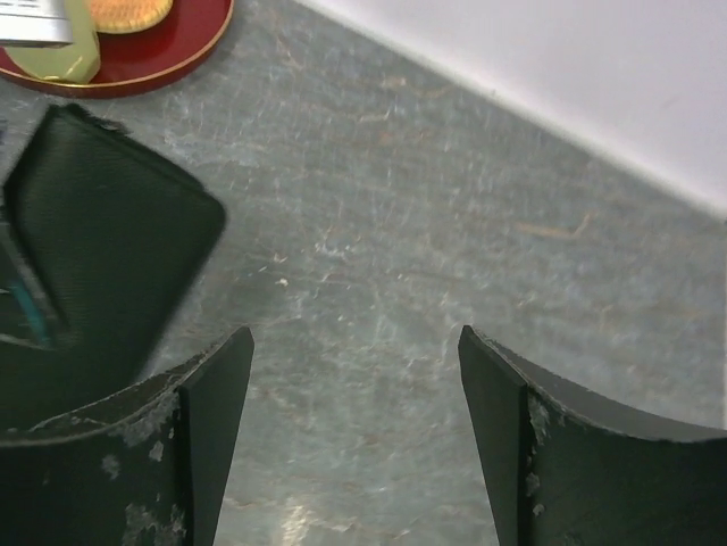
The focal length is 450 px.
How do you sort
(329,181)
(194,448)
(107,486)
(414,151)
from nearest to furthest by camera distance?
(107,486) < (194,448) < (329,181) < (414,151)

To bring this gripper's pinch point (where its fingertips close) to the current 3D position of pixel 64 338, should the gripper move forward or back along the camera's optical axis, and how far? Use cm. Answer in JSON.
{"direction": "forward", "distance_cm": 8.9}

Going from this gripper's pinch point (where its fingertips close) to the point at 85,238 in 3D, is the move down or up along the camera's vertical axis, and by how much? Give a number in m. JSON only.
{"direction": "up", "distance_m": 0.040}

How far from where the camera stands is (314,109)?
1.658 ft

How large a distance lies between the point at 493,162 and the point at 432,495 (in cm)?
37.7

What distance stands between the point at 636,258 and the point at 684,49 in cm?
23.3

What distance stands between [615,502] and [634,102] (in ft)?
2.029

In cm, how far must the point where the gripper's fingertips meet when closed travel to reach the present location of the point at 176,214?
16.1

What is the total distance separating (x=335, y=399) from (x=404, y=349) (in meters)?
0.082

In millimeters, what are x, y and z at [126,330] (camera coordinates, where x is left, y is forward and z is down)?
(136, 255, 33)

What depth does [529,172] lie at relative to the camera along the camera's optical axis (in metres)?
0.549

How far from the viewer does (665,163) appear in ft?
1.944

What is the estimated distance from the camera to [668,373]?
489mm

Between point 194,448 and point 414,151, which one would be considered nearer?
point 194,448

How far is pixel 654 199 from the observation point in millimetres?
583

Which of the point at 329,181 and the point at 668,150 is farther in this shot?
the point at 668,150

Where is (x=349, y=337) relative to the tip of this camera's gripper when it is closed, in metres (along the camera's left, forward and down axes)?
(0.009, 0.270, 0.039)

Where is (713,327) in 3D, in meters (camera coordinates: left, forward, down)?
(-0.424, 0.529, 0.064)

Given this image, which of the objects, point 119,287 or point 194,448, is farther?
point 119,287

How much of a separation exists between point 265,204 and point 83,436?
1.313ft

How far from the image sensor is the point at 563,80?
0.551 meters

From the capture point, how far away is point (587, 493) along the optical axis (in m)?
0.067

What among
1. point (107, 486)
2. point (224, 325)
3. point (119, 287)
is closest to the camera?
point (107, 486)

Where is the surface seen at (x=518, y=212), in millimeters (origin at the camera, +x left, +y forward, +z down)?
(-185, 521, -73)

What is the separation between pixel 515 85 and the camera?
1.901 ft

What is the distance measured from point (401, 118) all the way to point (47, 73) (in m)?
0.361

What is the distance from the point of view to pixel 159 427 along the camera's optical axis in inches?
3.17
